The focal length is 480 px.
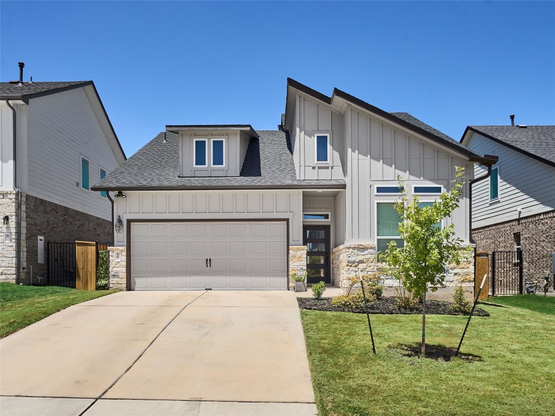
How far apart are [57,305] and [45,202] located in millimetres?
7397

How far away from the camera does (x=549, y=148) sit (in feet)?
62.1

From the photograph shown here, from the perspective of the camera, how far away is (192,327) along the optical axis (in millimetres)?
10125

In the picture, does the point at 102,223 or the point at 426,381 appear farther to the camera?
the point at 102,223

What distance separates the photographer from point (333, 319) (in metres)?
10.5

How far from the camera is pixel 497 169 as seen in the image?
21.1m

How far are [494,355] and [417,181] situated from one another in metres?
7.87

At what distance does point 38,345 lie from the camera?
29.5ft

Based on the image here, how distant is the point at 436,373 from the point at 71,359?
19.6ft

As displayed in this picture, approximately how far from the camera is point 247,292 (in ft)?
48.9

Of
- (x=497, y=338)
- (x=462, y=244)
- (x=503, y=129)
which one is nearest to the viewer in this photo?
(x=497, y=338)

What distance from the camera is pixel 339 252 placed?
15984 mm

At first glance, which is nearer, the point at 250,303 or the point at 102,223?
the point at 250,303

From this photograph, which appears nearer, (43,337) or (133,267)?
(43,337)

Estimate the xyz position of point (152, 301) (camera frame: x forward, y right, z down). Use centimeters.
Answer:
(1304, -341, 257)

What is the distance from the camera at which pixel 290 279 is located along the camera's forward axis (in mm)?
15492

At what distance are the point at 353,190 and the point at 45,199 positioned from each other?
1162 cm

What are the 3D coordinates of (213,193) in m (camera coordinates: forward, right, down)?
(15.87, -2.12, -0.48)

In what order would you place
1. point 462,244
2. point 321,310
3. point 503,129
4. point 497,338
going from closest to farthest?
point 497,338
point 321,310
point 462,244
point 503,129

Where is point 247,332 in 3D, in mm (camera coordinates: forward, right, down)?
(9727, -613, 2546)

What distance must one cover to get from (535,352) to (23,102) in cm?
1686

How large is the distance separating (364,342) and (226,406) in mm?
3436

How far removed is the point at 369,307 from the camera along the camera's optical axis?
11859 millimetres
